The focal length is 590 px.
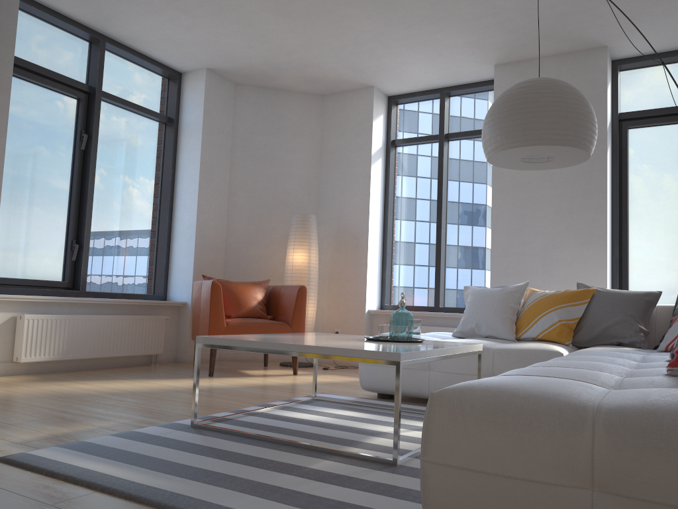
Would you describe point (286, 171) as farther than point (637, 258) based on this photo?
Yes

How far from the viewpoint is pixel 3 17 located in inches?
167

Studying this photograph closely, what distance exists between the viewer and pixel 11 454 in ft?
7.26

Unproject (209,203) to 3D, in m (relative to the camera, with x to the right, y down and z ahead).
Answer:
(-1.33, -0.52, 6.06)

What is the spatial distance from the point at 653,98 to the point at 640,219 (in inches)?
43.8

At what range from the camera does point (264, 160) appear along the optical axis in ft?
21.1

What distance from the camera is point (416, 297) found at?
635 centimetres

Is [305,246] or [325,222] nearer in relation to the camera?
[305,246]

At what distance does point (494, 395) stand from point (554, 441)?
178 millimetres

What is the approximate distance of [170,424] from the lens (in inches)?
112

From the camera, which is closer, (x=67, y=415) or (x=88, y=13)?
(x=67, y=415)

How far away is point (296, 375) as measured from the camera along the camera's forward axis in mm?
5168

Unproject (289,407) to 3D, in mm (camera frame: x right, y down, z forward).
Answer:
(-293, 899, 3445)

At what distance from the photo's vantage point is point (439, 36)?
5.13 m

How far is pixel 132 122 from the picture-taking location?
228 inches

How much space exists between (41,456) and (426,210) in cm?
483

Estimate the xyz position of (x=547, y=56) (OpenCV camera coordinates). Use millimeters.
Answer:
(1922, -1830, 5420)

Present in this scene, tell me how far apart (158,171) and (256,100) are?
133 centimetres

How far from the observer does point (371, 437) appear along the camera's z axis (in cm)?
276

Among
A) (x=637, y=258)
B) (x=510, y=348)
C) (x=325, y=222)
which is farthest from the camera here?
(x=325, y=222)

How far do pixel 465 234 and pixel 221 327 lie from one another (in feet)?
9.03

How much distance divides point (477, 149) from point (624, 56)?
157 centimetres

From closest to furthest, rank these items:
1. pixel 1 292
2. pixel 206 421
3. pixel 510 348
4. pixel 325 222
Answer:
pixel 206 421
pixel 510 348
pixel 1 292
pixel 325 222
